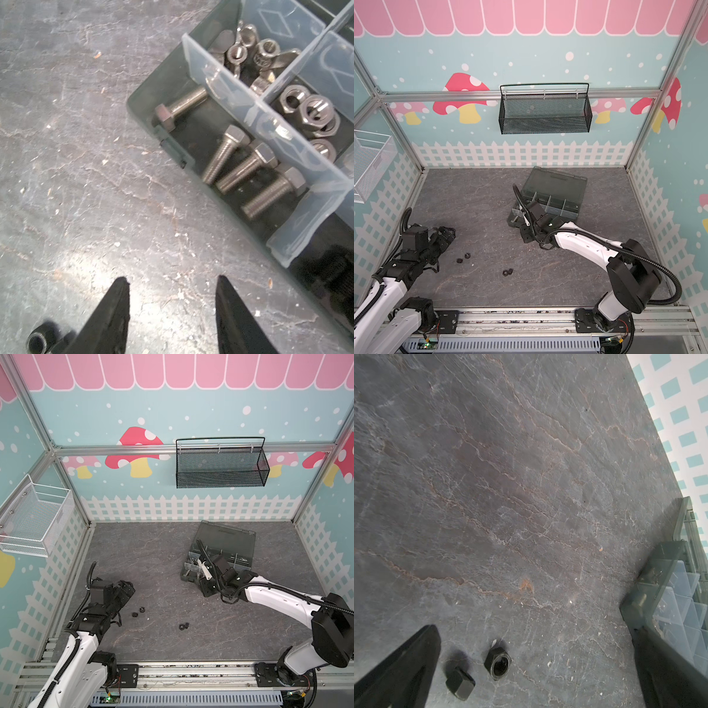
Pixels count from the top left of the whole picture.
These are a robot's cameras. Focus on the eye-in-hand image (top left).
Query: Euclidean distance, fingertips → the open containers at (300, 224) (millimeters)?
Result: 103 millimeters.
